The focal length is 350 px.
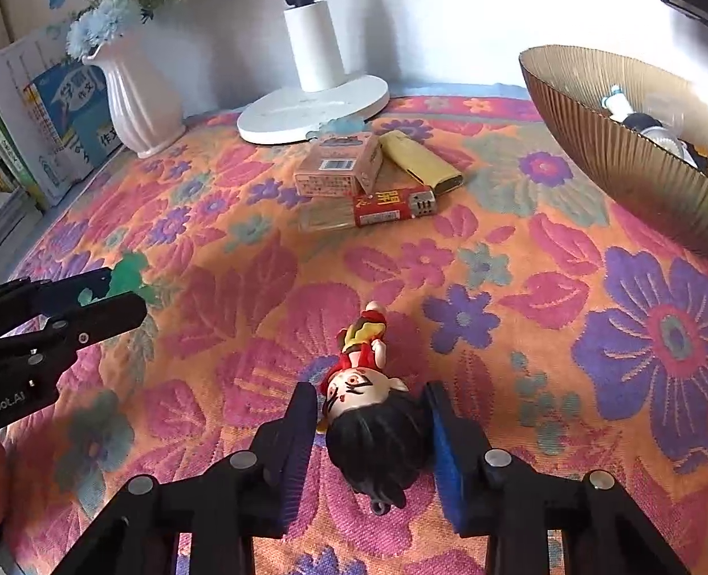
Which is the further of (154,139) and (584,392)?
(154,139)

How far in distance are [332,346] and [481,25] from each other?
394 millimetres

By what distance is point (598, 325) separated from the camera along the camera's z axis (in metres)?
0.126

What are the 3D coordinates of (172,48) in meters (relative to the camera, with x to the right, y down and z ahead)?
(-0.276, -0.365, 0.388)

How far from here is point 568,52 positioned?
0.210m

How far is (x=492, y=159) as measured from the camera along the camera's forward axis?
0.221m

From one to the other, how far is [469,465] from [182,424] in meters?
0.119

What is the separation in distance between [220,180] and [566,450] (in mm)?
292

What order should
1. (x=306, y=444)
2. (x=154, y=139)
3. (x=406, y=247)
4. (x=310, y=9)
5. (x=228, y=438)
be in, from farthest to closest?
(x=154, y=139)
(x=310, y=9)
(x=406, y=247)
(x=228, y=438)
(x=306, y=444)

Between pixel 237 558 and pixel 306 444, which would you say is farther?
pixel 306 444

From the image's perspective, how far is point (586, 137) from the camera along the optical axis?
0.130 metres

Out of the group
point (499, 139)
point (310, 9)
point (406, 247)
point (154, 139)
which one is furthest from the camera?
point (154, 139)

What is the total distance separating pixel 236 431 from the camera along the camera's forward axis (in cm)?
12.7

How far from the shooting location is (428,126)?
0.875 ft

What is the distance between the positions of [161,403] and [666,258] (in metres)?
0.274

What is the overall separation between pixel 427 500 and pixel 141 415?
132 millimetres

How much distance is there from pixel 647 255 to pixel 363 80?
31.9 centimetres

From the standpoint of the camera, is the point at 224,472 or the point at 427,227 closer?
the point at 224,472

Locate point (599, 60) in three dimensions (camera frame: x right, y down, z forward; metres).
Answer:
(0.219, -0.211, 0.210)

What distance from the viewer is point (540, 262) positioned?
0.155 metres

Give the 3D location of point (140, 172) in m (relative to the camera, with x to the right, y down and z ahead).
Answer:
(-0.237, -0.129, 0.323)

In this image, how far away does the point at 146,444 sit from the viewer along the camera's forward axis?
0.415 ft

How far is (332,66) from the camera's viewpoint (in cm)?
31.7
